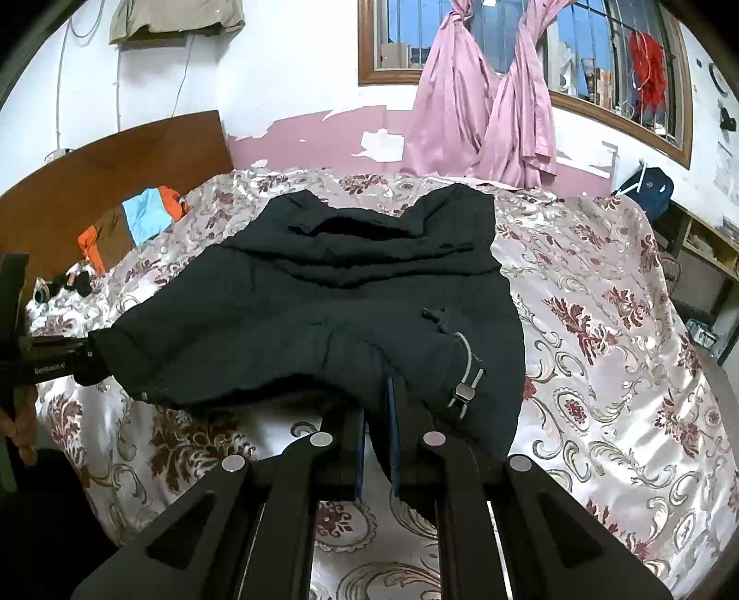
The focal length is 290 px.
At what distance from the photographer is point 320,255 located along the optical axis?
1.472 feet

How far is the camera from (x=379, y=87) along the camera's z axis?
3.340 feet

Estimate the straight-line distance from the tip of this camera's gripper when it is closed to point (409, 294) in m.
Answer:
0.264

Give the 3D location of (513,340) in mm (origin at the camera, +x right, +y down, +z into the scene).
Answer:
(153, 32, 280)

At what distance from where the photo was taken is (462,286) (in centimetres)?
37.3

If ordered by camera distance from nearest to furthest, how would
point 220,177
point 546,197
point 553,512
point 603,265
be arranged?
1. point 553,512
2. point 603,265
3. point 546,197
4. point 220,177

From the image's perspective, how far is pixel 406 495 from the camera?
6.4cm

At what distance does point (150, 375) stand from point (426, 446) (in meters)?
0.304

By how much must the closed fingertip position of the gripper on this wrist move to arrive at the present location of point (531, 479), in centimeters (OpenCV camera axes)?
(4.1, 0.8, -7.3)

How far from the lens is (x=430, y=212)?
50.8cm

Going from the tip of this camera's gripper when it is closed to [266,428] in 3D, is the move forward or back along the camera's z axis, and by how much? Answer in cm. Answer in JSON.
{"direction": "forward", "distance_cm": 13.7}

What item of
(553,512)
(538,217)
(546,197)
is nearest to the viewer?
(553,512)

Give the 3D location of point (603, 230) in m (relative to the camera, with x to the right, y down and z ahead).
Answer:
(0.863, -0.303, 0.761)

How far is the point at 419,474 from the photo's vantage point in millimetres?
66

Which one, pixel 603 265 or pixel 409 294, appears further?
pixel 603 265

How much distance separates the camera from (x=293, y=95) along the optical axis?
1.135 metres

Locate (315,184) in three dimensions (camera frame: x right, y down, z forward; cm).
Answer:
(-21.7, -49.2, 101.2)

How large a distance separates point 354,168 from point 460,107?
2.031 ft

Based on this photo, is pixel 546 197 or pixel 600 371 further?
pixel 546 197

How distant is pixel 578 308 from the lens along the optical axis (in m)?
0.447

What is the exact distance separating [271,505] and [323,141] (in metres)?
1.546

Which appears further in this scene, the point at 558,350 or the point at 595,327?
the point at 595,327

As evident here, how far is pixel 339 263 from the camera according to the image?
17.64 inches

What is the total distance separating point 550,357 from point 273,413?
342mm

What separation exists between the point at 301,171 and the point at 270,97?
0.592 m

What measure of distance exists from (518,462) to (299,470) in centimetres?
6.0

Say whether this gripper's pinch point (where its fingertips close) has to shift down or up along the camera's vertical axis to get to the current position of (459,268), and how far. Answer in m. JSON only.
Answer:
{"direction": "up", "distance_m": 0.099}
